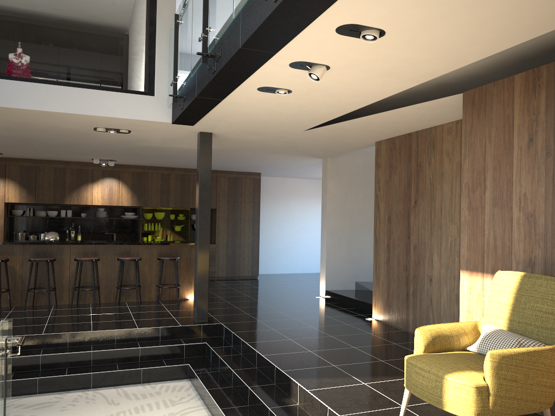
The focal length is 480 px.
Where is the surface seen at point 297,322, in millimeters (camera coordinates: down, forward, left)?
(1551, 6900, -284)

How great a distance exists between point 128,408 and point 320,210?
9.56 meters

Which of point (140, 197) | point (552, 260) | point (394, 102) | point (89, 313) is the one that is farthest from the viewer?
point (140, 197)

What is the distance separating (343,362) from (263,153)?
15.7 ft

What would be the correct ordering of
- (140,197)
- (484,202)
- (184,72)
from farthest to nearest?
(140,197) → (184,72) → (484,202)

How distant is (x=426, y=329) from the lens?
3583 millimetres

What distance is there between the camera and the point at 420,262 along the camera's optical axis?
20.6 ft

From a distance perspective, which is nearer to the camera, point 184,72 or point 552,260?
point 552,260

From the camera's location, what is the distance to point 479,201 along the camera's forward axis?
4291mm

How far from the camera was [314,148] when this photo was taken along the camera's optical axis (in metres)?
8.07

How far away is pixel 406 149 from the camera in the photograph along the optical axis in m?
6.61

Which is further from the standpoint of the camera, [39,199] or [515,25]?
[39,199]

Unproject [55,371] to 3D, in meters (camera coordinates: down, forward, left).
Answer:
(1.83, 5.61, 2.59)

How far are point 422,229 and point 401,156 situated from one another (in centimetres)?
111

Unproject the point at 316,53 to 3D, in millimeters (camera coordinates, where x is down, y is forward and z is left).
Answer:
(-1196, 3563, -291)

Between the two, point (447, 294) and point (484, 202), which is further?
point (447, 294)

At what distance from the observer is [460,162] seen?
5.65m

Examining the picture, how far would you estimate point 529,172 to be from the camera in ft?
12.5

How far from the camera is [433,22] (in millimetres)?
2980

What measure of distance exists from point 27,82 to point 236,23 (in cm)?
339

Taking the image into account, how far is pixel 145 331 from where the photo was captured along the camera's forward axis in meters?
6.35

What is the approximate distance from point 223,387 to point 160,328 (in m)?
1.62

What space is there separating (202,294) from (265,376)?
2.07m
